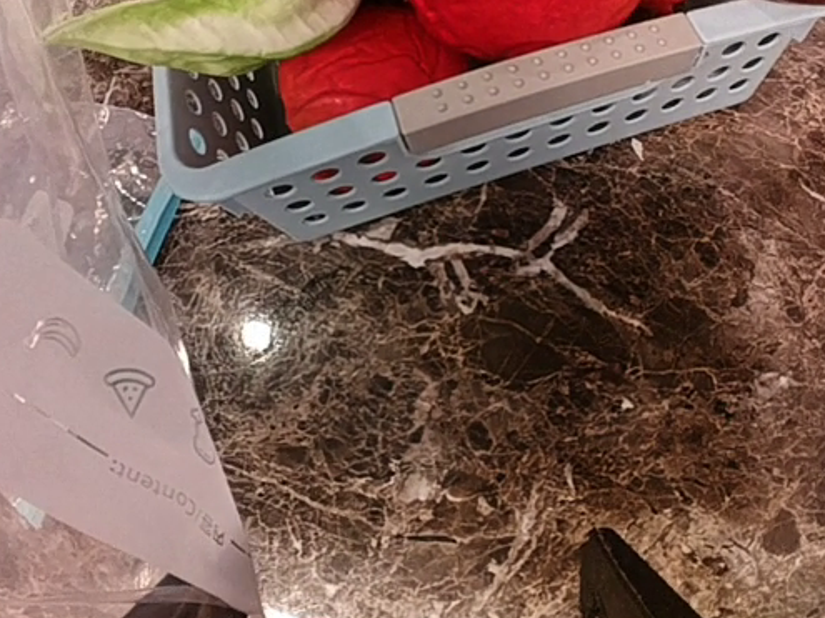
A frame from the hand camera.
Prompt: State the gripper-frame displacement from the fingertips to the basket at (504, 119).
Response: 22 mm right, 62 mm up and 77 mm forward.

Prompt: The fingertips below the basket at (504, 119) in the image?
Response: Yes.

